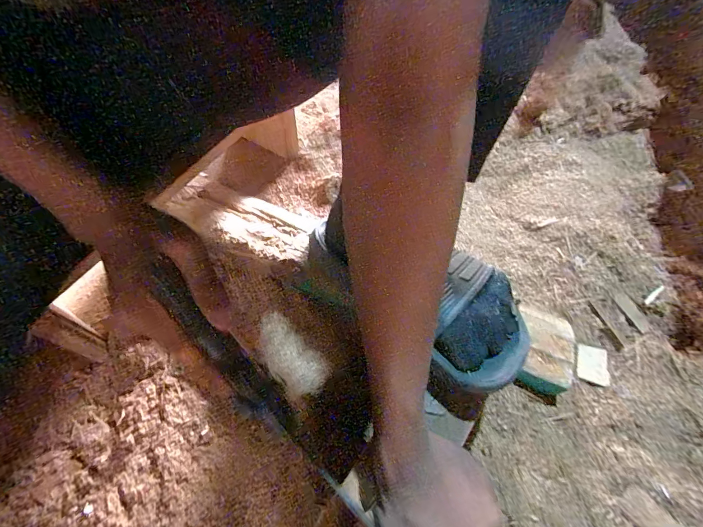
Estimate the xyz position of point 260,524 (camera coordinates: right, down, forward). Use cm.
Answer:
(-8.9, 25.5, 34.9)

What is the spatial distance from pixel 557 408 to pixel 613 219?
0.935ft

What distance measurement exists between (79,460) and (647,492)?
56.0cm

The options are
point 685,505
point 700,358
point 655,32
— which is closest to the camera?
point 685,505

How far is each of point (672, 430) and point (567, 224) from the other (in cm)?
26.3

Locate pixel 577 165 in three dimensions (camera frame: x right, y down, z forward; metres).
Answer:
(0.359, -0.157, 0.571)

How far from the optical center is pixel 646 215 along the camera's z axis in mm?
521

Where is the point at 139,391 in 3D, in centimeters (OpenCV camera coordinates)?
(-23.4, 14.1, 39.4)

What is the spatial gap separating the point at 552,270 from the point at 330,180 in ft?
1.109

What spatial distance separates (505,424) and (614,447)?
0.111m

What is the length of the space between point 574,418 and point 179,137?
20.62 inches

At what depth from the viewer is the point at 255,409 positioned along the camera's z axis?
15.87 inches

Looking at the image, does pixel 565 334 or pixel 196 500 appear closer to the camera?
pixel 196 500

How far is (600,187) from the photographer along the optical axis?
54.6 cm

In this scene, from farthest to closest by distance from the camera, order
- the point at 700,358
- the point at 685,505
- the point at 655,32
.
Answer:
the point at 655,32 > the point at 700,358 > the point at 685,505

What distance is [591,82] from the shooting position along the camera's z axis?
2.029 feet

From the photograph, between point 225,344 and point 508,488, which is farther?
point 225,344

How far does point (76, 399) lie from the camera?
39.5 centimetres

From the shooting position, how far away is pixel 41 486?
1.155ft

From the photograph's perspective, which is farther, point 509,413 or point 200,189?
point 200,189

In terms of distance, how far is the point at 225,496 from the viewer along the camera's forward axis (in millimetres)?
361

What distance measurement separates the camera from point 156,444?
0.375 metres

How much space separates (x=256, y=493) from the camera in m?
0.364
